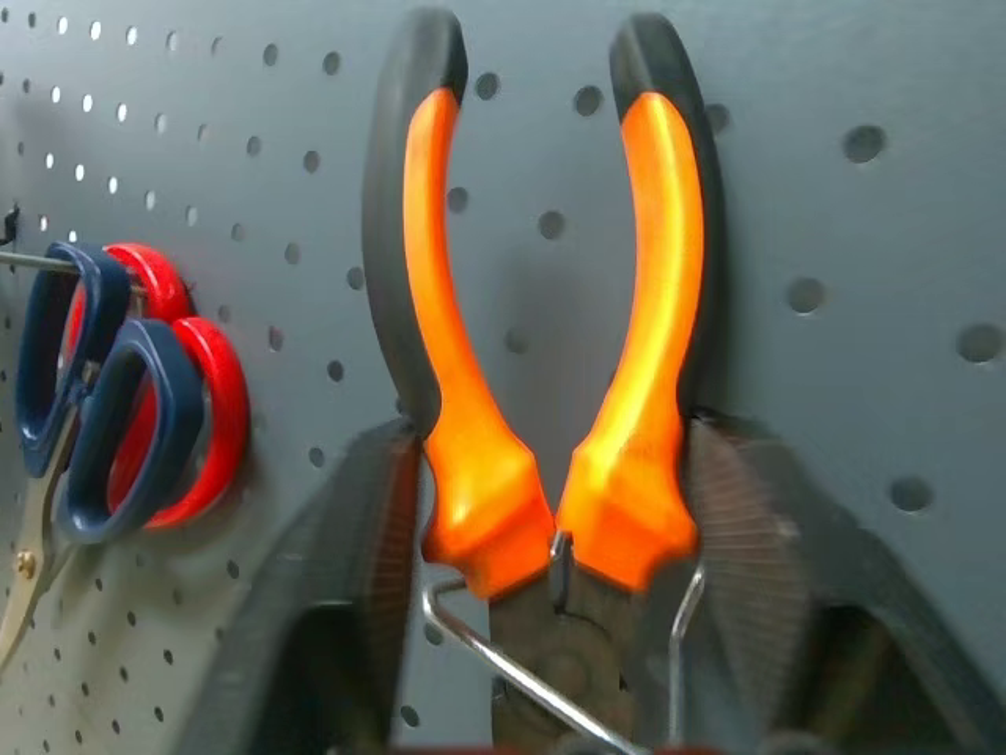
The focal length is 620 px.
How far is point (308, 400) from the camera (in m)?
0.175
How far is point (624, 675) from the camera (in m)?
0.094
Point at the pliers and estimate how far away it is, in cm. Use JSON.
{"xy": [623, 522], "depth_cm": 8.9}
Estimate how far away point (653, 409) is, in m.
0.092
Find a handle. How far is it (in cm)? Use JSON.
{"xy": [491, 526], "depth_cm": 9.2}
